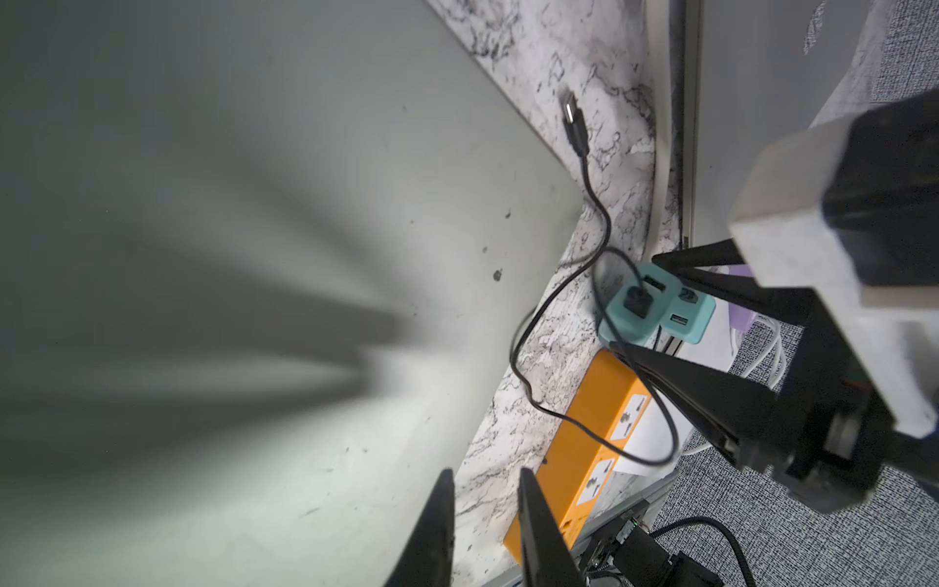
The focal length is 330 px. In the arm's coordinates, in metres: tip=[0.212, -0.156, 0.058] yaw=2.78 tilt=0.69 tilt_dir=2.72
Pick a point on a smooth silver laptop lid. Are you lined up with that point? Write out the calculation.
Smooth silver laptop lid: pixel (254, 203)
Where the gripper would land, going straight down: (419, 412)
Error right in the picture: about -0.030 m
Error up in the picture: about 0.074 m
Picture right, in the arm's axes = (cos(yaw), sin(yaw)) = (cos(2.78), sin(2.78)) = (-0.935, 0.354)
Picture up, in the arm's axes = (-sin(yaw), cos(yaw)) = (-0.354, -0.935)
Move = error right * picture right + error up * picture up = -0.030 * (-0.935, 0.354) + 0.074 * (-0.354, -0.935) = (0.002, -0.080) m
Target = tip + move = (0.212, -0.156) + (0.002, -0.080) = (0.214, -0.236) m
Length of the move = sqrt(0.002^2 + (-0.080)^2) = 0.080 m
Lined up (within 0.02 m)? 0.080 >= 0.02, so no
